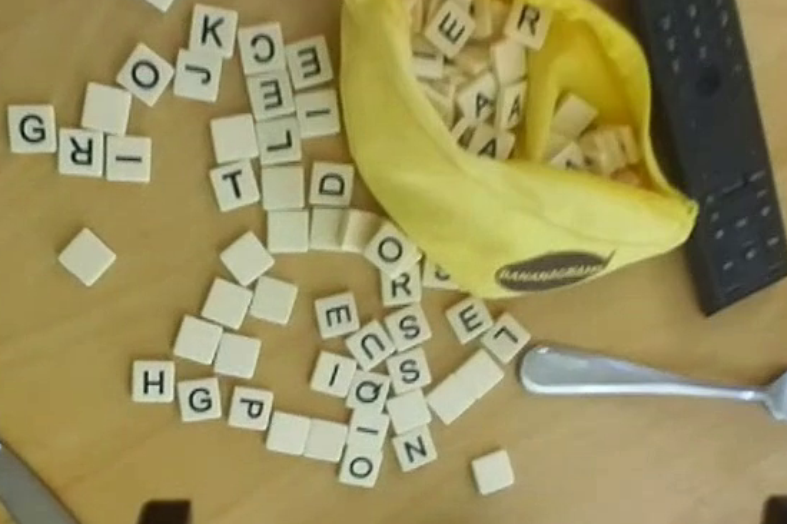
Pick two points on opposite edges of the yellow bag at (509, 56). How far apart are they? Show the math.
Physical span ≈ 12.1 cm
Opposite edges: (343, 114), (614, 21)
Apparent span = √((614 − 343)² + (114 − 21)²) = 287 px
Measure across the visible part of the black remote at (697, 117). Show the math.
Physical span ≈ 4.8 cm
Opposite edges: (654, 127), (757, 104)
Apparent span = √((757 − 654)² + (127 − 104)²) = 106 px
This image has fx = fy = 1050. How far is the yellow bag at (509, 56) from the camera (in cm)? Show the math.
Depth = focal length × physical span / apparent span = 1050 × 12.1 / 287 = 44.3 cm
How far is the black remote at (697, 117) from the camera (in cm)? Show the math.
Depth = focal length × physical span / apparent span = 1050 × 4.8 / 106 = 47.5 cm
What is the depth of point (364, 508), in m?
0.525
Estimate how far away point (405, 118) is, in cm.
42.9
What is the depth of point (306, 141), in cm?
46.7
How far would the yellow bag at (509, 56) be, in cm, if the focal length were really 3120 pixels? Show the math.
Depth = focal length × physical span / apparent span = 3120 × 12.1 / 287 = 131.5 cm
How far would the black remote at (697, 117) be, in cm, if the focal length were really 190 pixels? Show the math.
Depth = focal length × physical span / apparent span = 190 × 4.8 / 106 = 8.6 cm
